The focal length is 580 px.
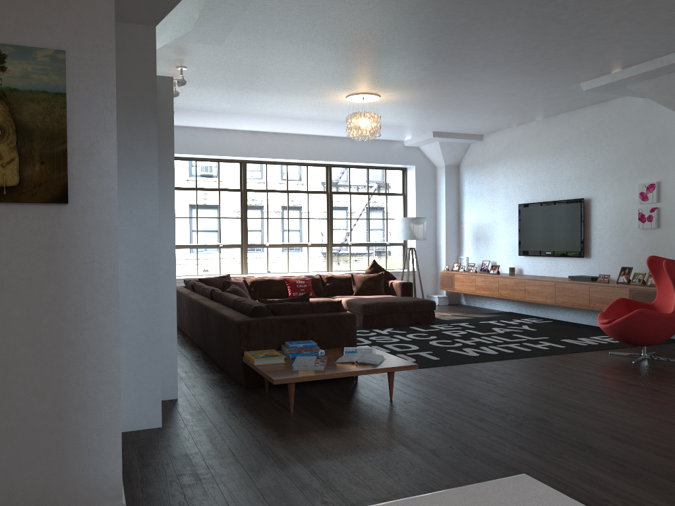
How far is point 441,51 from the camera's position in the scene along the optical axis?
562cm

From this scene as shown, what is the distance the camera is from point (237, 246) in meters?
9.82

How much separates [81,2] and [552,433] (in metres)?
3.36

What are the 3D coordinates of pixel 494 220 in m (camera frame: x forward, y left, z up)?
(9.87, -2.64, 0.55)

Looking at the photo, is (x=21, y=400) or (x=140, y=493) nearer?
(x=21, y=400)

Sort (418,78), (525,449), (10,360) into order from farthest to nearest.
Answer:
(418,78) > (525,449) > (10,360)

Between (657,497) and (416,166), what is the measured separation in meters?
8.55

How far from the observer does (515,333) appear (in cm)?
728

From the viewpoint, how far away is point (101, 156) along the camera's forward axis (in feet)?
7.83

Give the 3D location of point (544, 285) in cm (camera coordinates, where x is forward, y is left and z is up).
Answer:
(817, -289, -46)

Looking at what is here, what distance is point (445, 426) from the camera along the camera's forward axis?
369 centimetres

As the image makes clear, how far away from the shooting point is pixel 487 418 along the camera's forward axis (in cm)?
385

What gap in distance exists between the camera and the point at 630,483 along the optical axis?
2.81 metres

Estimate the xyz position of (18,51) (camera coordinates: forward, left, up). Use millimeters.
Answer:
(2236, 1219, 773)

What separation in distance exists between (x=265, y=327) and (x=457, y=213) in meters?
6.81

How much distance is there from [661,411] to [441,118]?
5.66 m

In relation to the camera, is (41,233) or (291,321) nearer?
(41,233)

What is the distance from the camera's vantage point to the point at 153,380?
371cm

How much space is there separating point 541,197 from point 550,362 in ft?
12.7

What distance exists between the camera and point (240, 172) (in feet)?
32.3

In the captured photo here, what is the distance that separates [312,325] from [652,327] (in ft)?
10.4

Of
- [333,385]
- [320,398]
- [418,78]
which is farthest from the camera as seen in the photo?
[418,78]
